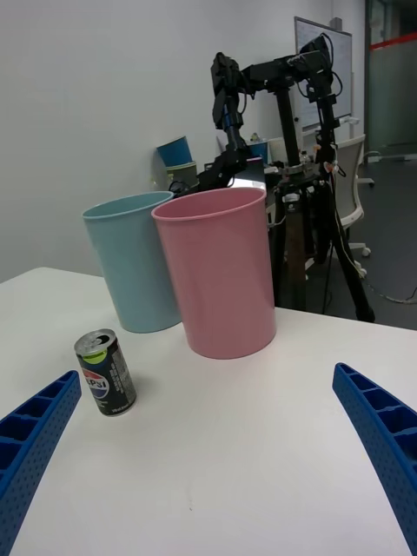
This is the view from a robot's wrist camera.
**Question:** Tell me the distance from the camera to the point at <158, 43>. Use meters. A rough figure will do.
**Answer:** 2.0 m

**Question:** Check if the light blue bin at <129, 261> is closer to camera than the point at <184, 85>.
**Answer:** Yep

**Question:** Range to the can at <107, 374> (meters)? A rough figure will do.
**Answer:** 0.4 m

